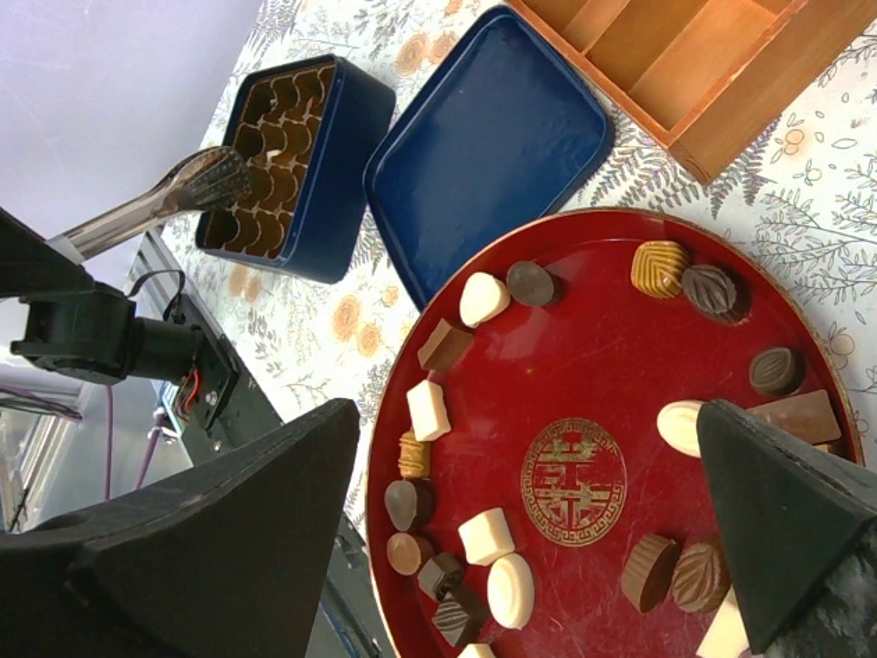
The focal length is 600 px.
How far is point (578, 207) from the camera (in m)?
0.376
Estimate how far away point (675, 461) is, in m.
0.300
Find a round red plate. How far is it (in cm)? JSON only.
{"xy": [571, 367], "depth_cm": 35.1}
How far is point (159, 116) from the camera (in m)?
0.783
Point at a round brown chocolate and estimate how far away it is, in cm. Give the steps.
Pixel: (777, 367)
Edges: (749, 372), (803, 372)
Size in pixels = 803 − 749 = 54 px
Real size ≈ 2.3 cm
Distance from the camera = focal length × real size ÷ size in pixels = 600 × 2.3 ÷ 54 = 25.6 cm
